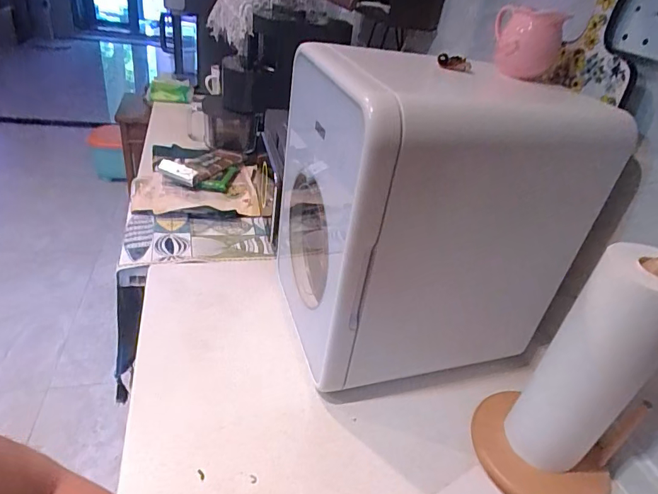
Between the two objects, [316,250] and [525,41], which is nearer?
[525,41]

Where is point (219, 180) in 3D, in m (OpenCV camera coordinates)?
(-0.257, -0.156, 1.033)

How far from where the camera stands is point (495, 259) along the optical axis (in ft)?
1.900

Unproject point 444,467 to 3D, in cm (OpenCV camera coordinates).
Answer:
(13.8, 26.5, 52.9)

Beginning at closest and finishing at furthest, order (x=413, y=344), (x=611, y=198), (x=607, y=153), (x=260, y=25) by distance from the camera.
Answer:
(x=607, y=153) < (x=611, y=198) < (x=413, y=344) < (x=260, y=25)

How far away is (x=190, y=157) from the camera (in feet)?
3.754

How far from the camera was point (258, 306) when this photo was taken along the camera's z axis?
739 millimetres

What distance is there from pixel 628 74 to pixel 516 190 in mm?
185

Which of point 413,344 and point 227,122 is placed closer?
point 413,344

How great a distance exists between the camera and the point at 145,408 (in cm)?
55.9

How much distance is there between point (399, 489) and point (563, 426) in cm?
19.9

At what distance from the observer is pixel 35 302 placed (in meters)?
1.909

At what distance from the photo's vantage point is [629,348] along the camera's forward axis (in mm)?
424

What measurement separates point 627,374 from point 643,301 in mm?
96

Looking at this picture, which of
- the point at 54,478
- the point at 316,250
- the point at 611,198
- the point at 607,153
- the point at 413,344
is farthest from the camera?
the point at 316,250

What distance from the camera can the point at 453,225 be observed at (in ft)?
1.753

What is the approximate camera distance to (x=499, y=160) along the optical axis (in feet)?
1.551

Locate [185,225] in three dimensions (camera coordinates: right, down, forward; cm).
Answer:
(-29.8, -4.5, 91.6)

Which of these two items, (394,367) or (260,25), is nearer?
(394,367)

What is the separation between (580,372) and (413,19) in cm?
84.1

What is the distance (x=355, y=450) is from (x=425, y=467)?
86mm

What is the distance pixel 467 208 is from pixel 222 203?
60.9cm

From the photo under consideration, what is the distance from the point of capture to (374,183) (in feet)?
1.419
